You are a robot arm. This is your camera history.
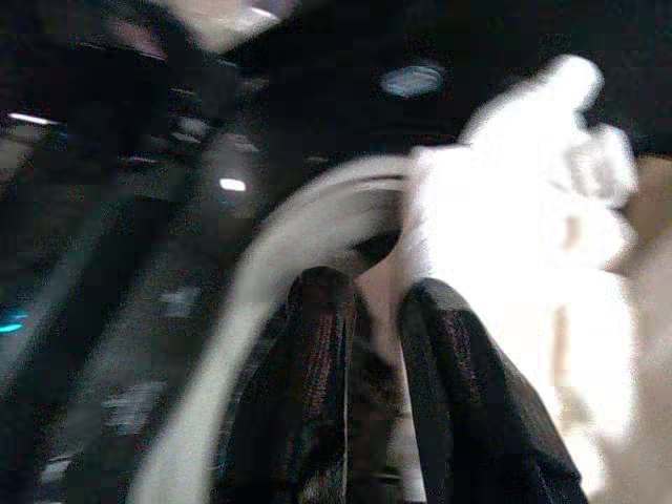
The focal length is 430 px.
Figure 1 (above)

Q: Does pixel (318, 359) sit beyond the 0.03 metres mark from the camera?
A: Yes
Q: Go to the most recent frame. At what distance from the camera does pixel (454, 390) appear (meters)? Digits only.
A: 0.065
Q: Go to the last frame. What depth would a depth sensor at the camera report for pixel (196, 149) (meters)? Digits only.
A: 0.403
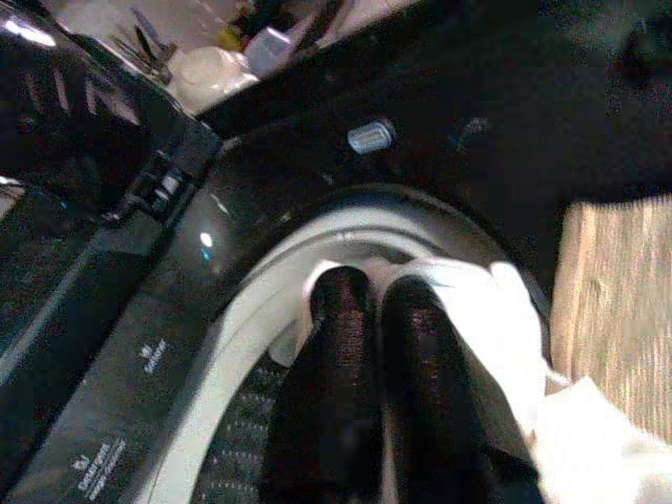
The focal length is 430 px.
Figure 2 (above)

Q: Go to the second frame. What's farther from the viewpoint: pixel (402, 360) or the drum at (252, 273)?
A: drum at (252, 273)
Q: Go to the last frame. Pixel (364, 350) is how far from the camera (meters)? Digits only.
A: 0.070
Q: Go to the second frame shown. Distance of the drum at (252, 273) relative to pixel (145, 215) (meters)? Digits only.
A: 0.128
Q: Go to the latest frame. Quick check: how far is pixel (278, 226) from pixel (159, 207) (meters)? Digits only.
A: 0.123
